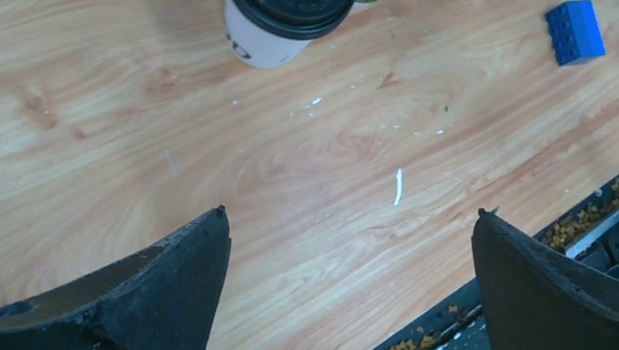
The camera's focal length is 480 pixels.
i need the depth for point (564, 276)
I need it in cm. Just the number. Answer: 9.0
Q: distance between point (564, 276) and point (461, 261)? I need it in cm. Just the number. Answer: 36.8
Check whether the distance from the camera to point (457, 266) is below 20 centimetres. Return a boolean. Answer: false
what depth is point (74, 311) at
I need it in cm. Just the number. Answer: 7.6
